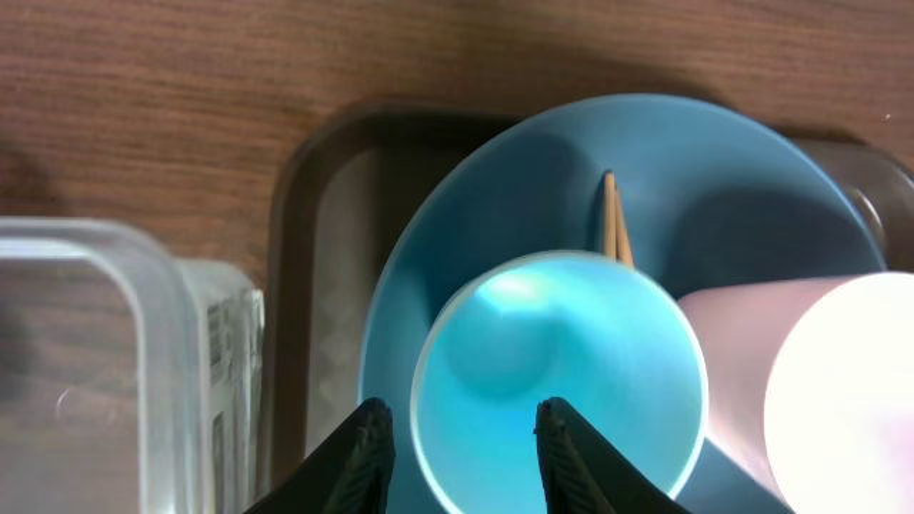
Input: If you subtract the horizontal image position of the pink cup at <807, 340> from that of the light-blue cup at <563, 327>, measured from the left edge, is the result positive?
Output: No
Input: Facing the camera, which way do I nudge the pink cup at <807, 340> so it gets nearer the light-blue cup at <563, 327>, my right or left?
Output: Right
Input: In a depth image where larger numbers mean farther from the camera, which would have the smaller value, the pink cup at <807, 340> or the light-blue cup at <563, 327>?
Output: The pink cup
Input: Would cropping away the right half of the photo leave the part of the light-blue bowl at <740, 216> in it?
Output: No
